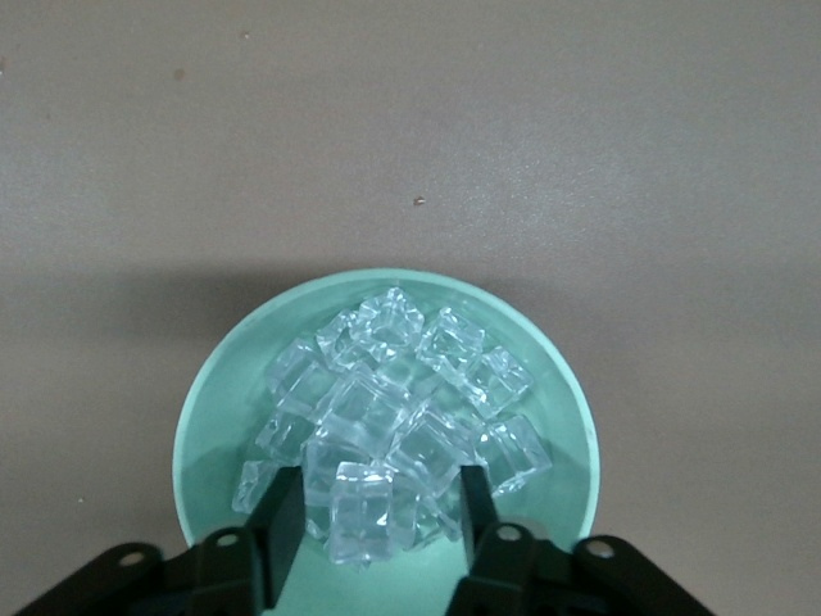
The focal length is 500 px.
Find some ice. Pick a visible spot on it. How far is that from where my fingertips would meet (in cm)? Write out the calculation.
Where the fingertips would meet: at (380, 490), depth: about 16.4 cm
Ice: at (511, 452), depth: about 17.9 cm
Forward = object depth - fingertip depth = 17.9 - 16.4 = 1.5 cm
Right of the fingertips: about 4.6 cm
Down from the fingertips: about -0.8 cm
Distance = sqrt(forward^2 + right^2 + down^2) = sqrt(1.5^2 + 4.6^2 + (-0.8)^2) = 4.9 cm
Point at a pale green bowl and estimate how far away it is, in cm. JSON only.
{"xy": [226, 410], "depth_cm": 17.1}
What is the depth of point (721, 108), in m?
0.19
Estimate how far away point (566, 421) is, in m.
0.16
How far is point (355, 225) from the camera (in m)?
0.20
